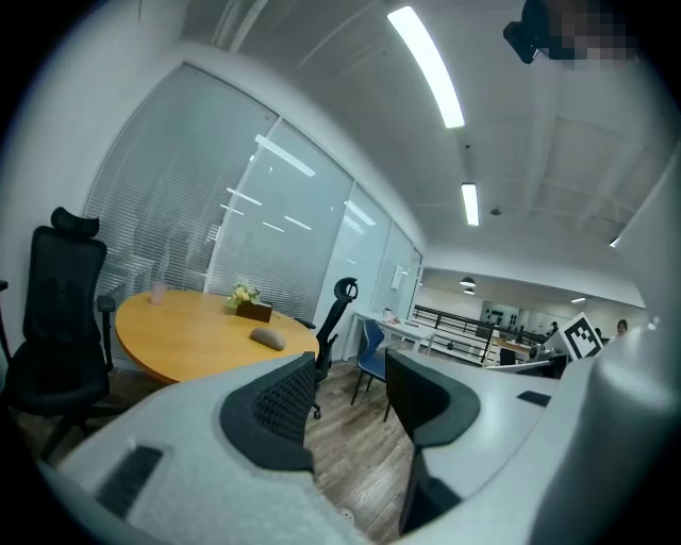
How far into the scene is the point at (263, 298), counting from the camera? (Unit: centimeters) 131.9
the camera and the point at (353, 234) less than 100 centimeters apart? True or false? False
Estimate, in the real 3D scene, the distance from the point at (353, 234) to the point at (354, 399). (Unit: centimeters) 184.6
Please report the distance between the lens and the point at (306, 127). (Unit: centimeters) 129.0
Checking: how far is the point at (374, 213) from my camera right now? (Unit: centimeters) 228.4
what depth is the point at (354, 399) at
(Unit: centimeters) 128.0
